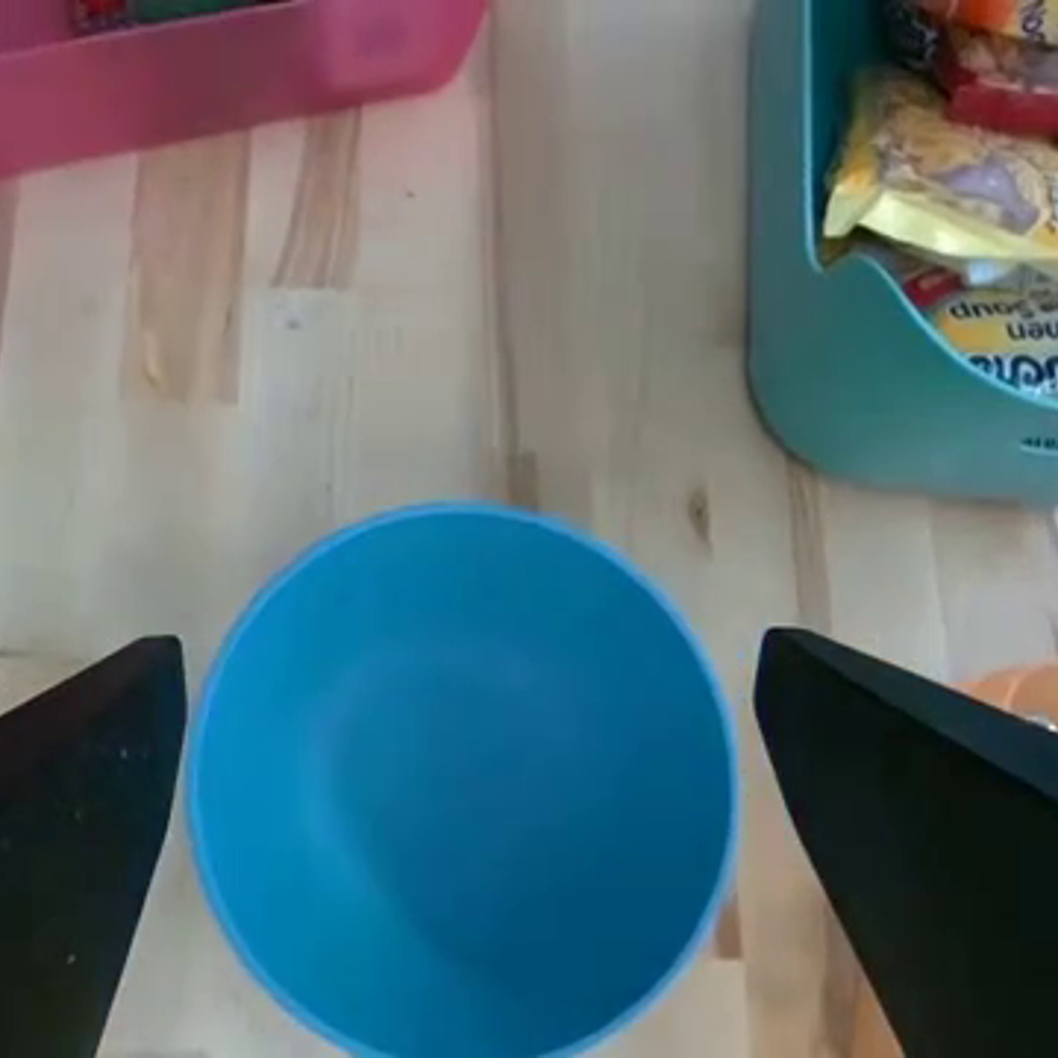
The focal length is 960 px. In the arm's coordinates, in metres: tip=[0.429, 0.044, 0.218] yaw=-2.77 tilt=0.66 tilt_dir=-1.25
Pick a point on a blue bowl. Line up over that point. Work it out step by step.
Blue bowl: pixel (462, 780)
Going straight down, the gripper lands at: (411, 770)
Error right in the picture ≈ 0.017 m
Error up in the picture ≈ -0.003 m
Picture right, in the arm's axes = (cos(yaw), sin(yaw)) = (cos(-2.77), sin(-2.77)) = (-0.932, -0.363)
Picture up, in the arm's axes = (-sin(yaw), cos(yaw)) = (0.363, -0.932)
Move = error right * picture right + error up * picture up = 0.017 * (-0.932, -0.363) + (-0.003) * (0.363, -0.932) = (-0.017, -0.003) m
Target = tip + move = (0.429, 0.044) + (-0.017, -0.003) = (0.412, 0.041) m
Length of the move = sqrt((-0.017)^2 + (-0.003)^2) = 0.017 m
Lined up already (within 0.02 m)? 0.017 < 0.02, so yes
